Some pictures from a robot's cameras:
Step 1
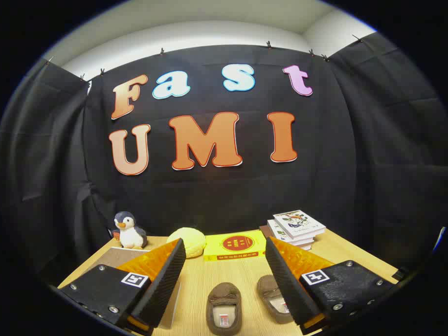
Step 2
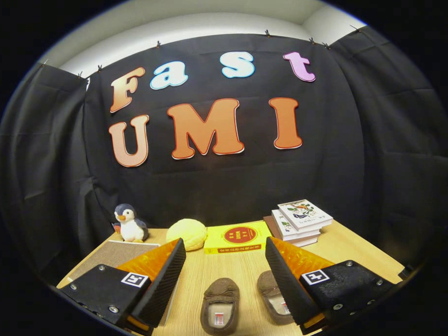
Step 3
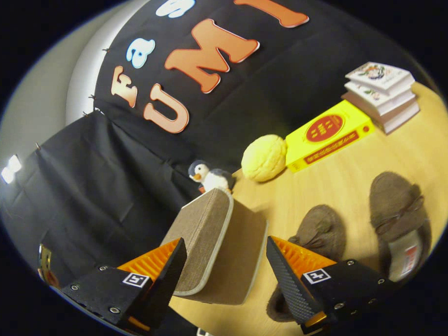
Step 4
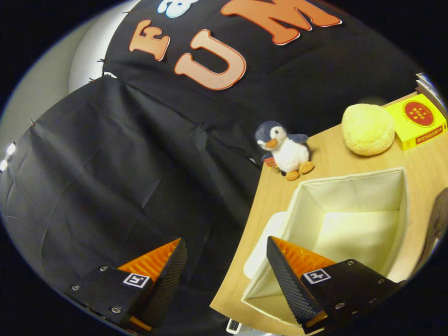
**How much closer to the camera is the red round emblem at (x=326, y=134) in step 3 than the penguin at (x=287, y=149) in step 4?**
10.8 cm

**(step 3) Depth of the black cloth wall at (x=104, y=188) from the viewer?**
81.2 cm

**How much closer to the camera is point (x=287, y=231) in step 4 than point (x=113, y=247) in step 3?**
39.6 cm

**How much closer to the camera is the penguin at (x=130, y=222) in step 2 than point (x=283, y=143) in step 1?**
23.9 cm

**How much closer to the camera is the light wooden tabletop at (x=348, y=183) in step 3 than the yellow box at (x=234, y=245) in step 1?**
31.6 cm

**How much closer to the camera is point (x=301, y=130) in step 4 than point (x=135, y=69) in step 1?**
11.6 cm

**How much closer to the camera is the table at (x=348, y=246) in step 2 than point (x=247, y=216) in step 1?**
45.7 cm

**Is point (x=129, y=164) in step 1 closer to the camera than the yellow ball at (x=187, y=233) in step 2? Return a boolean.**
false

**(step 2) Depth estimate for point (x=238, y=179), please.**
79.8 cm

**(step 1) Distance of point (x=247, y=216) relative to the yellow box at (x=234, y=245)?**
27.4 cm

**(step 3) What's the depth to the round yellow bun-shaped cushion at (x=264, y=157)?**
46.7 cm

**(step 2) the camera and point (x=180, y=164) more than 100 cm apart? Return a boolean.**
false

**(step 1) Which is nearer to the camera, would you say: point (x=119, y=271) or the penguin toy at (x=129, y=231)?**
point (x=119, y=271)

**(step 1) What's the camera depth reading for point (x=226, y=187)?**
82.4 cm

